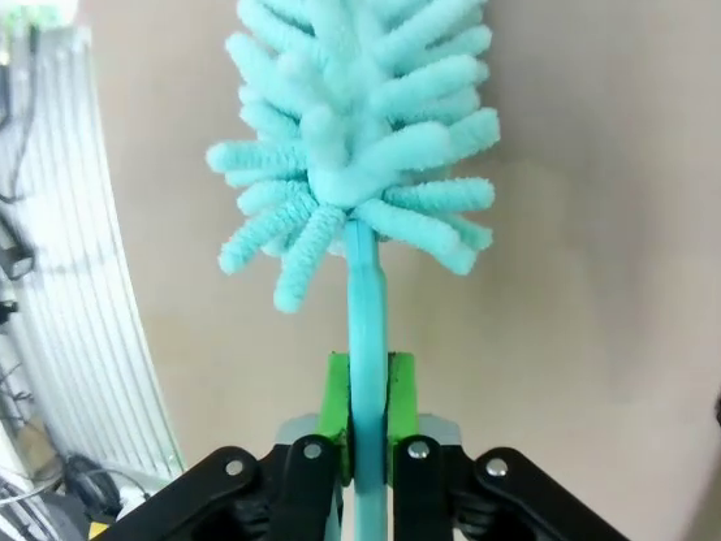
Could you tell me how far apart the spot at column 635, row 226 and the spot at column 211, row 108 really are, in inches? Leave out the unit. 10
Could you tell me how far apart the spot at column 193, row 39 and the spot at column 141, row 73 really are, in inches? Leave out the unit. 2
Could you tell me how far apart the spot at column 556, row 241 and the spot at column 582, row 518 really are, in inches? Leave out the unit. 7
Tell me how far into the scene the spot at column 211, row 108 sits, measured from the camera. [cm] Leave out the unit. 25
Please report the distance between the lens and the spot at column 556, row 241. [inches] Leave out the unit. 9
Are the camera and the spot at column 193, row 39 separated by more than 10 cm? Yes.
